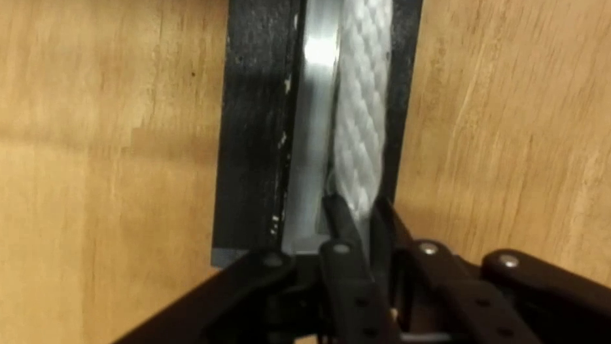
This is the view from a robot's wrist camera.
Query: Depth estimate for the board near <257, 105>, please.
Result: Approximately 17 cm.
Query: What distance separates point <430, 211> from the camera?
Result: Approximately 24 cm.
Query: Estimate depth: point <443, 108>.
Result: Approximately 23 cm.
Query: I'm trying to tell which is farther from the camera, point <163, 236> or point <412, 340>.
Result: Point <163, 236>.
Query: Let me know the depth of point <439, 133>.
Result: Approximately 24 cm.
Query: Estimate the distance between the camera and point <176, 34>.
Result: Approximately 22 cm.
Query: What distance is point <468, 57> from the camera at?
Result: Approximately 23 cm.
Query: Please give distance of the board near <257, 105> from point <443, 108>.
Result: Approximately 10 cm.
